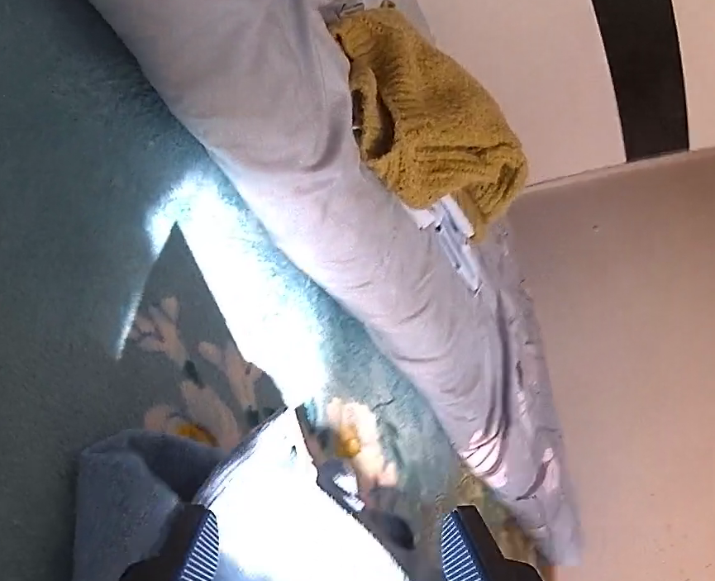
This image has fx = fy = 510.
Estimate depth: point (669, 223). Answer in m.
around 2.774 m
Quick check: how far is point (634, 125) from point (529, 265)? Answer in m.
around 1.552 m
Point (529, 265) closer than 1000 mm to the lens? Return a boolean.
false
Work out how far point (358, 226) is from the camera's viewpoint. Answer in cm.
around 29.7 cm
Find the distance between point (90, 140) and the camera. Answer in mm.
around 177 mm
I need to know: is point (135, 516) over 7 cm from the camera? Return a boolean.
true
